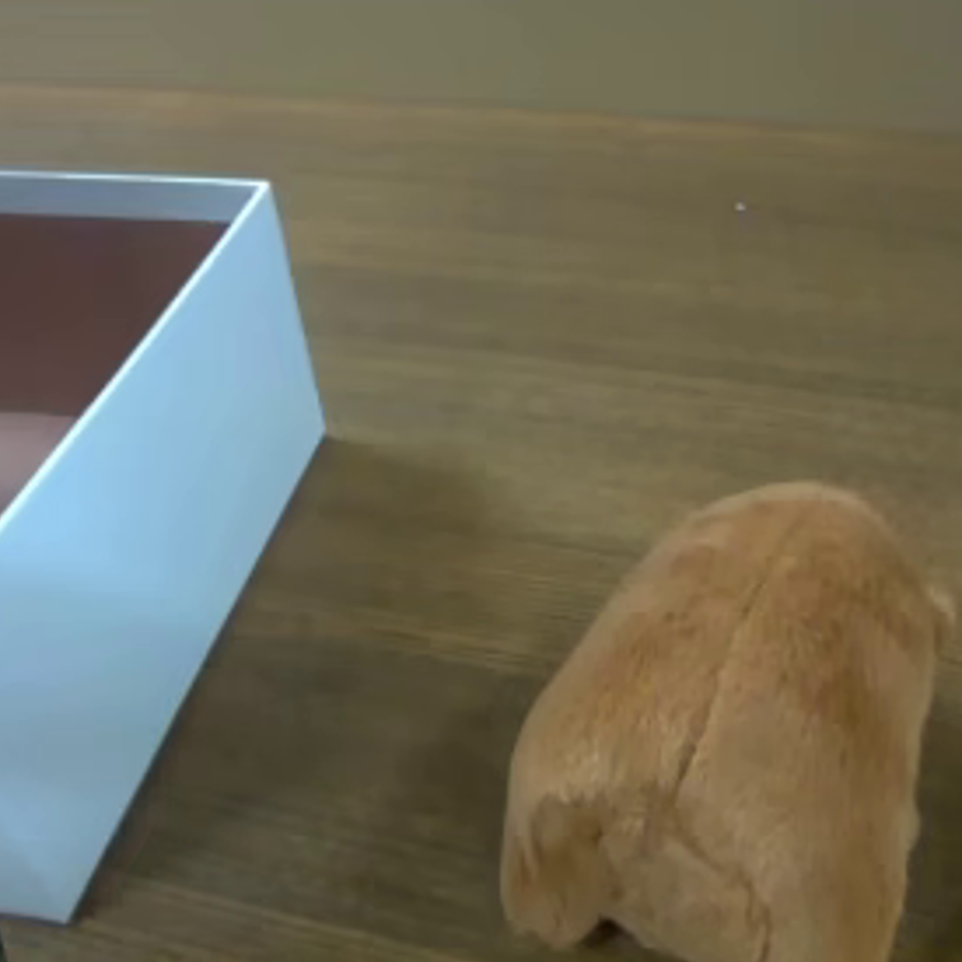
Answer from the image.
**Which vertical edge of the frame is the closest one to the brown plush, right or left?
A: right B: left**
A: right

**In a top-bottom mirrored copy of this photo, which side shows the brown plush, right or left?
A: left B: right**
B: right

